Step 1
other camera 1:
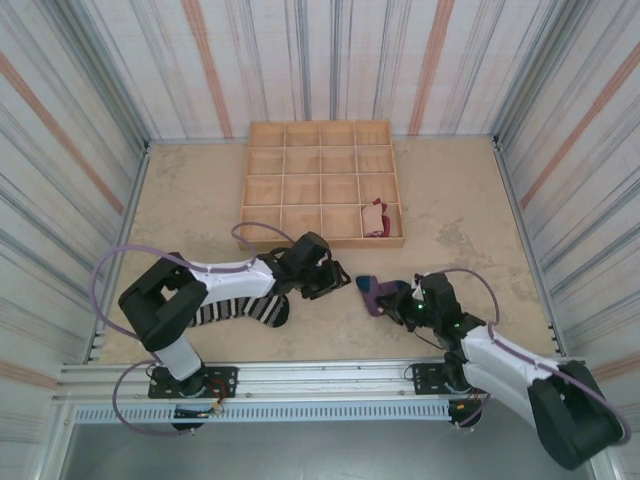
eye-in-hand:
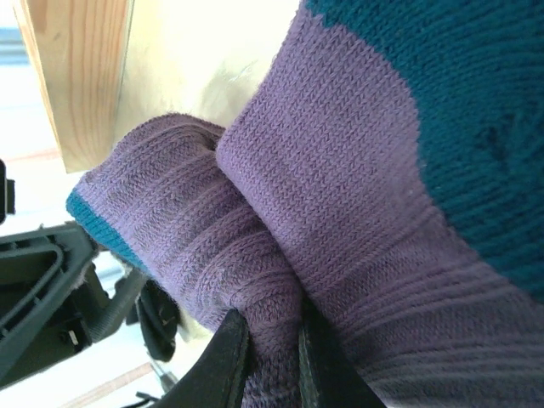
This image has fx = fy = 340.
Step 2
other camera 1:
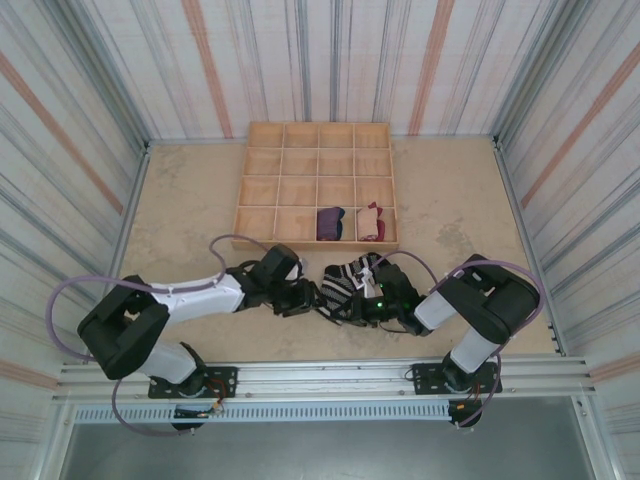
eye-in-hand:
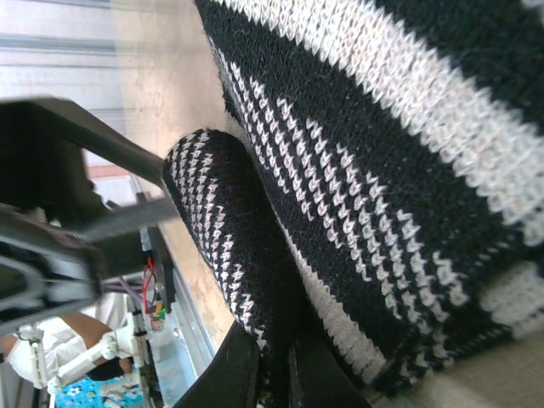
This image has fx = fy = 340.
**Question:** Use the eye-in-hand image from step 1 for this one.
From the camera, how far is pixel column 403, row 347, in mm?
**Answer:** 69 mm

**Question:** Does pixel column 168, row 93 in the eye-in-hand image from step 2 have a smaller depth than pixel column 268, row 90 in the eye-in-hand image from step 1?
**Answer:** no

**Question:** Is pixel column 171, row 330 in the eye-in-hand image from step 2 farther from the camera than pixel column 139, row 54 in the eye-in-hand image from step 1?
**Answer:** yes

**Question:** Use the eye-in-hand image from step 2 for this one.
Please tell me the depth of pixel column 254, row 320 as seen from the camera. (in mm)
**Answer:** 68 mm

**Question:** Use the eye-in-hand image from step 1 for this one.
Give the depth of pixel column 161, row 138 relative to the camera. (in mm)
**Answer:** 85 mm

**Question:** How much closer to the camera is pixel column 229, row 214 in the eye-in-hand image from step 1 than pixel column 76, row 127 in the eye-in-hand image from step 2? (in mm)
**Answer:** 50 mm

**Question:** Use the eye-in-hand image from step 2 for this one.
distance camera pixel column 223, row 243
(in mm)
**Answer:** 77 mm

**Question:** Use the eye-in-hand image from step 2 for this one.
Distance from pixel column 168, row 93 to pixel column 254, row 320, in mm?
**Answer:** 197 mm

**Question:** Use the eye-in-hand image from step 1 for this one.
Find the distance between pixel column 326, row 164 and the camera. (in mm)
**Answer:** 68 mm

